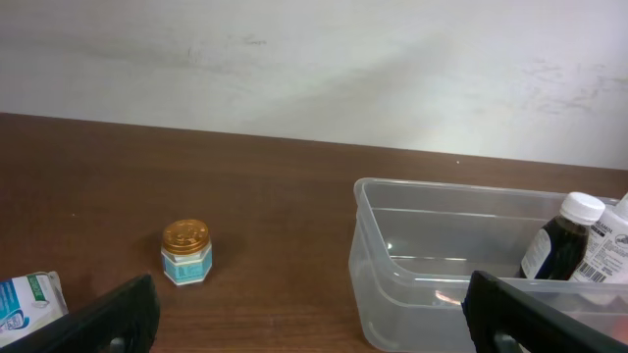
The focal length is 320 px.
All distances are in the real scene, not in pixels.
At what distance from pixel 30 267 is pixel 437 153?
66.3 centimetres

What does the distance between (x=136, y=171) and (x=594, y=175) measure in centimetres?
91.0

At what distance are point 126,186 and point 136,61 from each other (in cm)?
24.7

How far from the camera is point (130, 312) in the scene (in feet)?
0.267

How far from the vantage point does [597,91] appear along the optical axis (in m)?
0.648

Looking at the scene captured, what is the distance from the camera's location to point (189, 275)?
0.945 feet

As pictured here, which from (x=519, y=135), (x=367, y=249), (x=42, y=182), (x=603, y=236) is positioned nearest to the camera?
(x=367, y=249)

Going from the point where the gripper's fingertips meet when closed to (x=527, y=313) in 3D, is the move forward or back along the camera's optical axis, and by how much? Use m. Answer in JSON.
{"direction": "back", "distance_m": 0.026}

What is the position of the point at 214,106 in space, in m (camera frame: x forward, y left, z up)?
(0.588, 0.186, 0.131)

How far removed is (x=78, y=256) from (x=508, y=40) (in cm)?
72.7

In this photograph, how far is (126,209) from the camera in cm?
37.8

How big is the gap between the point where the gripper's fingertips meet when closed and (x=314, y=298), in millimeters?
225

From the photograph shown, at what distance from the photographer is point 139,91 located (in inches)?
22.12

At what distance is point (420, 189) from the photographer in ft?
1.052

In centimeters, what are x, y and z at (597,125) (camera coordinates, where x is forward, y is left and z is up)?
(68.7, -61.5, 11.4)

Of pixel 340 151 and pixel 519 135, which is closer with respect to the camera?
pixel 340 151

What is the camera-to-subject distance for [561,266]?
1.039 ft

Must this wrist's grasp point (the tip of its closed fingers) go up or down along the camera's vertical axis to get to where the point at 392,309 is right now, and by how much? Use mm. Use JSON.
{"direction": "down", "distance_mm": 63}

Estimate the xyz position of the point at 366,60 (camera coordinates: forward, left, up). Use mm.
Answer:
(574, -93, 211)

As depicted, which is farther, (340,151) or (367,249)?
(340,151)

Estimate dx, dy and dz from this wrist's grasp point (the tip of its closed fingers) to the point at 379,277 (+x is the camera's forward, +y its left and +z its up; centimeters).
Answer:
(13.6, -4.8, -3.9)

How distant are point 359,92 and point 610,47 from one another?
1.609 feet

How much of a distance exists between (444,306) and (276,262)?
0.578 feet

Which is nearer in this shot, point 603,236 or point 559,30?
point 603,236

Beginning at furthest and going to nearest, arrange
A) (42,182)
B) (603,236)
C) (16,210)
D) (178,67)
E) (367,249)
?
(178,67) → (42,182) → (16,210) → (603,236) → (367,249)

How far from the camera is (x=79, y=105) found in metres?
0.562

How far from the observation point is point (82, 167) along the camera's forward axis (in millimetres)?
444
